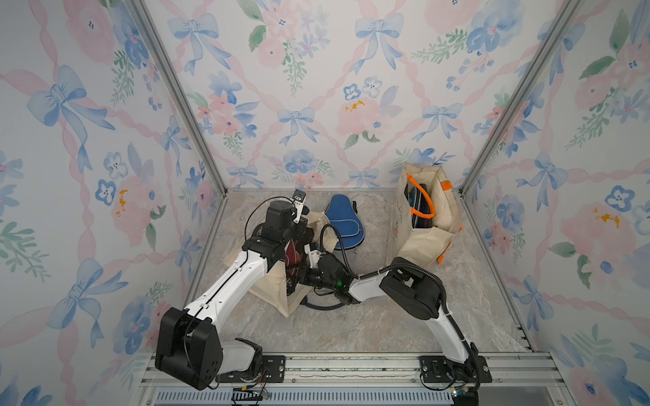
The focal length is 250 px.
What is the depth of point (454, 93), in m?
0.909
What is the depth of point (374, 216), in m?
1.135
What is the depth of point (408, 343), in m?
0.810
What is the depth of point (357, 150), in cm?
109.5
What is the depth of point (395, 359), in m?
0.789
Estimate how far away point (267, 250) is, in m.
0.581
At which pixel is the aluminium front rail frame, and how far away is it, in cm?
(298, 371), 76.5 cm
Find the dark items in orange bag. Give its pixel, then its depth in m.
(417, 201), 0.932 m
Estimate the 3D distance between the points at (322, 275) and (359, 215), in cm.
43.8
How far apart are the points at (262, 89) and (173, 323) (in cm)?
79.5
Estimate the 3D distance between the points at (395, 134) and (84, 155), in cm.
96.1
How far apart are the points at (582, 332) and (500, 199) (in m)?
0.508
